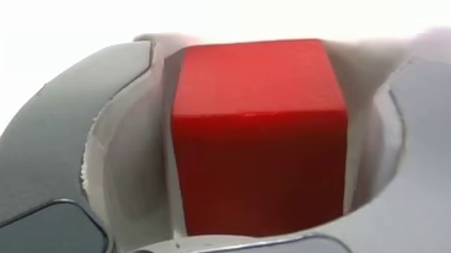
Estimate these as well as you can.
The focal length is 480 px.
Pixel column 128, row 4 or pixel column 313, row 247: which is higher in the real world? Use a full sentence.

Of pixel column 128, row 4 and pixel column 313, row 247, pixel column 313, row 247 is higher.

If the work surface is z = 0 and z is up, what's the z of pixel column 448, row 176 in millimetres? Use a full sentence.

Pixel column 448, row 176 is 70 mm above the work surface.

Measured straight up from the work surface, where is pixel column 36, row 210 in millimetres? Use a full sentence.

Measured up from the work surface, pixel column 36, row 210 is at 76 mm.

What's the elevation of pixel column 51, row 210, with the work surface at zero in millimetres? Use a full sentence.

Relative to the work surface, the height of pixel column 51, row 210 is 76 mm.

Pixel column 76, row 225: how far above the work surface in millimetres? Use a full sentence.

Measured up from the work surface, pixel column 76, row 225 is at 79 mm.

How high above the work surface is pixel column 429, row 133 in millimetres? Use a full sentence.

Relative to the work surface, the height of pixel column 429, row 133 is 59 mm.

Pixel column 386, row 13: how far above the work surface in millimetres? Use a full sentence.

Pixel column 386, row 13 is 0 mm above the work surface.

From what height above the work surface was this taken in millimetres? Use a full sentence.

The lens's height over the work surface is 129 mm.

